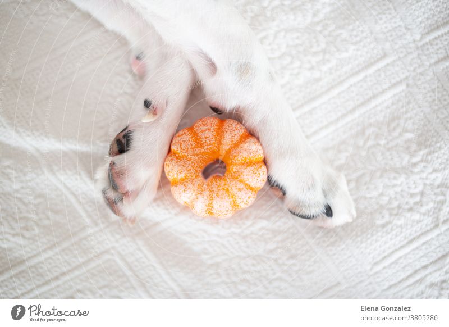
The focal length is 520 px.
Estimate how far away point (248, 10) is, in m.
0.39
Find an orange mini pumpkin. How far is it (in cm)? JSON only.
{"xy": [215, 167], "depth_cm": 35.4}
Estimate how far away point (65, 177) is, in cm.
39.3
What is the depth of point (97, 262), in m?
0.39
